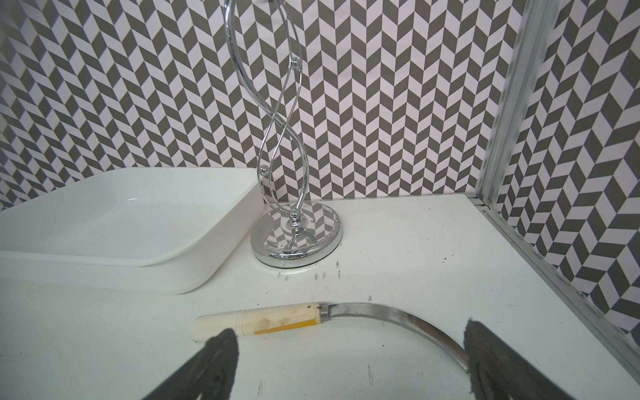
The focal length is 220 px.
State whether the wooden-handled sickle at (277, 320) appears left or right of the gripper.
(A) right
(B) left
(B) left
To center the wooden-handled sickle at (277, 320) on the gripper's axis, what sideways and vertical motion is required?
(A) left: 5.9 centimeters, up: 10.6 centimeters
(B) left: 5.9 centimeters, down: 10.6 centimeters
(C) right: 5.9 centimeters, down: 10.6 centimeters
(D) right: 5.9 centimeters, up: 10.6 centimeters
(B) left: 5.9 centimeters, down: 10.6 centimeters
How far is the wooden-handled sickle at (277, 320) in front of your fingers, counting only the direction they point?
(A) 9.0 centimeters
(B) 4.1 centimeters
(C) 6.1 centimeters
(A) 9.0 centimeters
